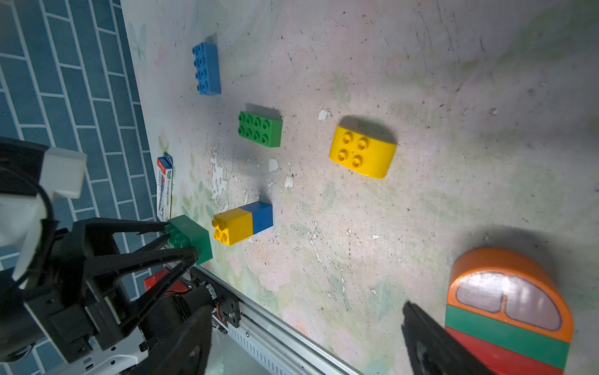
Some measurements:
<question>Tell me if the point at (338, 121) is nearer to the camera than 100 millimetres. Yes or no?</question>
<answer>no</answer>
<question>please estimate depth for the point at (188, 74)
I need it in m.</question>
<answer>~0.392 metres</answer>
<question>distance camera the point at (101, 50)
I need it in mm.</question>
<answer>~530 millimetres</answer>
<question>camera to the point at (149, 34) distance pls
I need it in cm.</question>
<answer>~45.5 centimetres</answer>
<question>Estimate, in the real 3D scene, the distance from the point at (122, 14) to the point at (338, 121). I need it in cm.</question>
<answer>~69.9 centimetres</answer>
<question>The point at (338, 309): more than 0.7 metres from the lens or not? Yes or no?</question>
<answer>no</answer>
